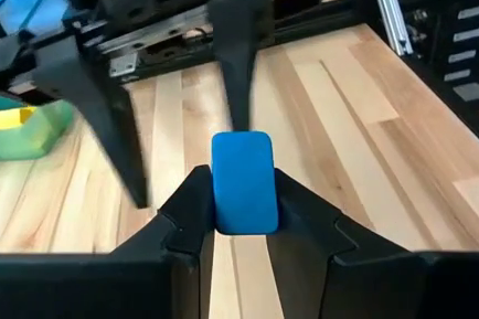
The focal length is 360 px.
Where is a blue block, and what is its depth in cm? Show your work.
Pixel: (242, 149)
Opposite edges: (240, 132), (248, 234)
Span in pixels = √((248 - 240)² + (234 - 132)²) = 102 px
True span ≈ 2.5 cm
Distance = focal length × true span / span in pixels = 360 × 2.5 / 102 = 8.8 cm
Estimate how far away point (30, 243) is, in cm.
41.1
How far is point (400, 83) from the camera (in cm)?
46.2
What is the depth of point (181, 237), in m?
0.064
